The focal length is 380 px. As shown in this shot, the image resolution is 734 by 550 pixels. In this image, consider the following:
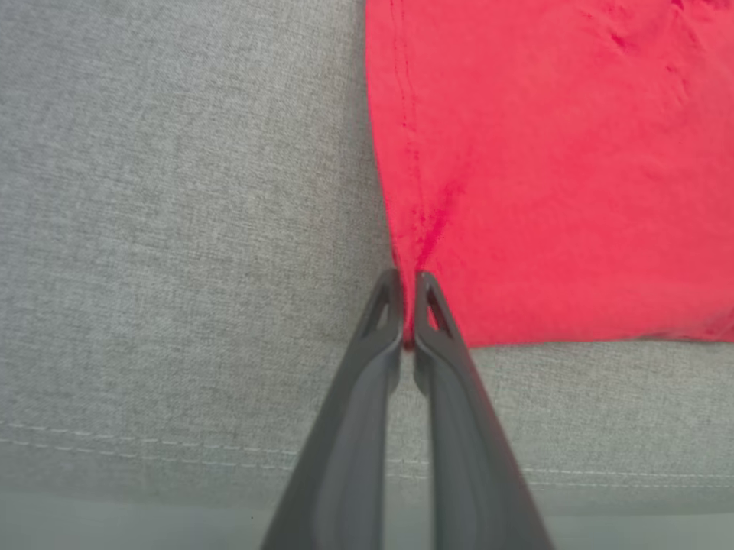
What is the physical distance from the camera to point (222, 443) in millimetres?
131

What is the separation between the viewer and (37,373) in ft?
0.392

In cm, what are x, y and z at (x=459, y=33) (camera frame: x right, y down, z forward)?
(4.4, -11.5, 16.8)

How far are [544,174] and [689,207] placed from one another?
9.0 centimetres

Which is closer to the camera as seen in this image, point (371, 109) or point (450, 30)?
point (371, 109)

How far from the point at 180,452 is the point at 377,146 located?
0.423 ft

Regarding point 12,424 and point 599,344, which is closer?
point 12,424

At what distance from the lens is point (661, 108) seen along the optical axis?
0.186 meters

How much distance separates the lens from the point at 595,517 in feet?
0.527

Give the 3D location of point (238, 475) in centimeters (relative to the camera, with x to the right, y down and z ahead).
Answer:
(-4.4, 6.9, 13.3)

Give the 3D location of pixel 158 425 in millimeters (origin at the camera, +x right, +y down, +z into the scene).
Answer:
(-68, 49, 127)

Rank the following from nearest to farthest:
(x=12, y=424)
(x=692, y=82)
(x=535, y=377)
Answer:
(x=12, y=424) < (x=535, y=377) < (x=692, y=82)

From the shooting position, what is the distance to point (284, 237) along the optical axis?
13.7 cm

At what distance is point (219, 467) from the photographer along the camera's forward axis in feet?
0.431

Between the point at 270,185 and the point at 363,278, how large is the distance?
0.159 feet

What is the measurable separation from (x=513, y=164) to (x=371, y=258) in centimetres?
8.0

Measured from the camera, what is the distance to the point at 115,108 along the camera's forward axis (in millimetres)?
132

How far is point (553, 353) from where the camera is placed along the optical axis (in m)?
0.153

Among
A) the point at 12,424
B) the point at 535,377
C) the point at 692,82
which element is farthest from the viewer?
the point at 692,82

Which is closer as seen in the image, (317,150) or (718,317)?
(317,150)

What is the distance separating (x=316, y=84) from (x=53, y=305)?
12.0cm

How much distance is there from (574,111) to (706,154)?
9.0cm

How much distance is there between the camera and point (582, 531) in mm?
158
